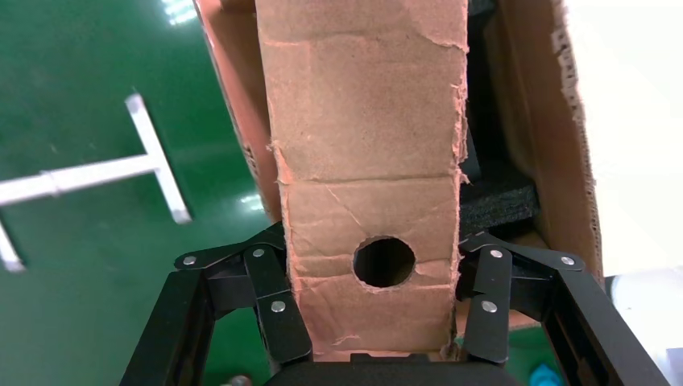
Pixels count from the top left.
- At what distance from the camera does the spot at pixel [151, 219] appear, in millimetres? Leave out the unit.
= 1416
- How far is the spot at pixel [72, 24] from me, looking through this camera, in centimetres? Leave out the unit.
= 121.9
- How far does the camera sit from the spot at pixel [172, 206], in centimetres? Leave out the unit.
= 137.4
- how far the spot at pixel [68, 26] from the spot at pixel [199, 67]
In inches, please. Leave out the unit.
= 19.8
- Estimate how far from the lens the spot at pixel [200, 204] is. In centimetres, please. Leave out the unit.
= 136.1
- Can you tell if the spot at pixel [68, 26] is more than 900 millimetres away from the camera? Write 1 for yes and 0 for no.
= 1
